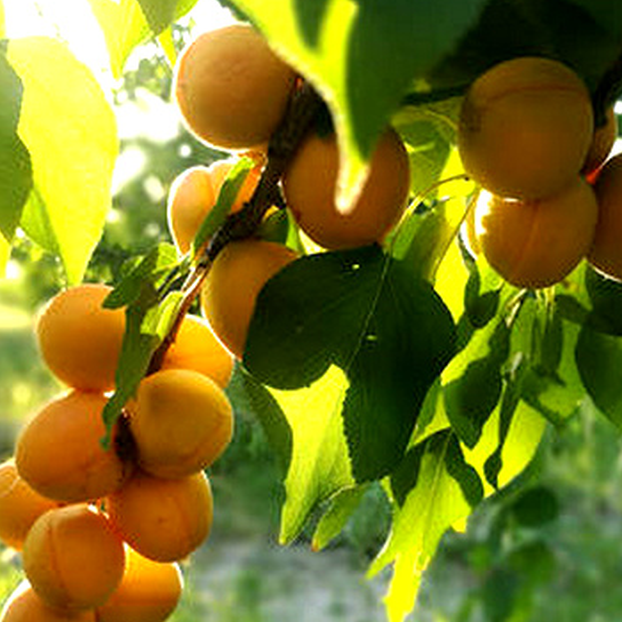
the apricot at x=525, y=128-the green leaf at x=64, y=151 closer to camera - the apricot
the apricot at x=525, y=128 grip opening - 43 mm
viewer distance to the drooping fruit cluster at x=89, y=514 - 697 mm
